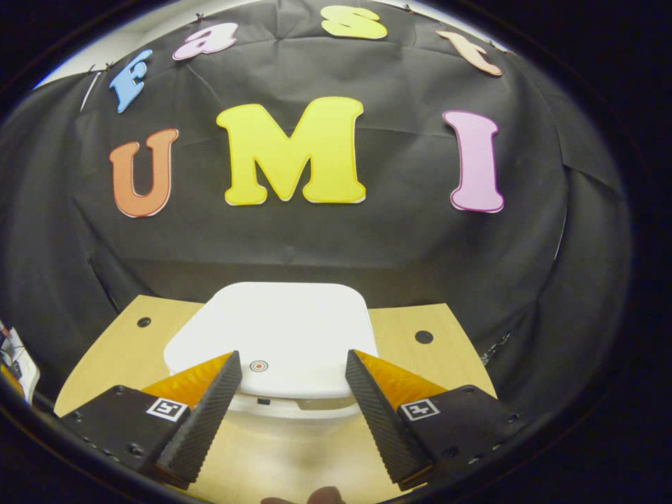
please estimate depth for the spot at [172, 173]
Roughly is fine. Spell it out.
forty-four centimetres

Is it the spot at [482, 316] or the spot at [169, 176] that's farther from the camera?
the spot at [482, 316]

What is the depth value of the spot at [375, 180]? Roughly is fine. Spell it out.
forty-seven centimetres

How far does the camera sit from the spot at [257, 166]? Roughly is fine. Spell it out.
forty-five centimetres

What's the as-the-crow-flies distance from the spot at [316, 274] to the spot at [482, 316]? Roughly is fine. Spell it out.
sixty-two centimetres

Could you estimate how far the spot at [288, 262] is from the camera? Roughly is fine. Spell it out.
fifty-five centimetres

